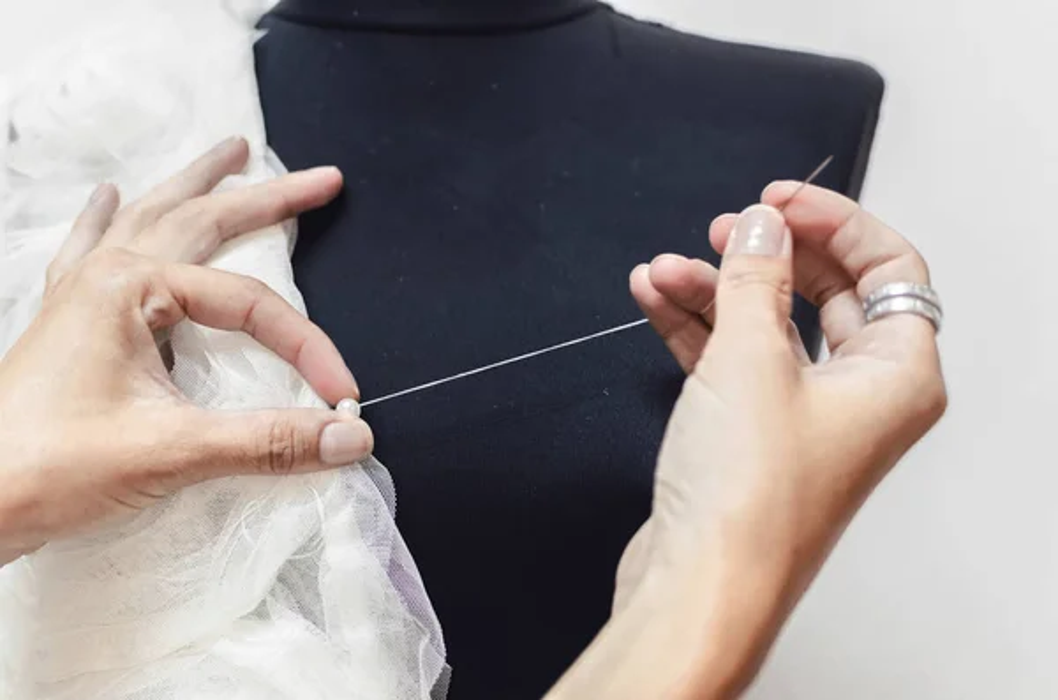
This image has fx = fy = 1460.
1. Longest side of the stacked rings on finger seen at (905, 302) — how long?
approx. 2.1 centimetres
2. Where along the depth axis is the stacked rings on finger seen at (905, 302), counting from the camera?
approx. 39.2 centimetres
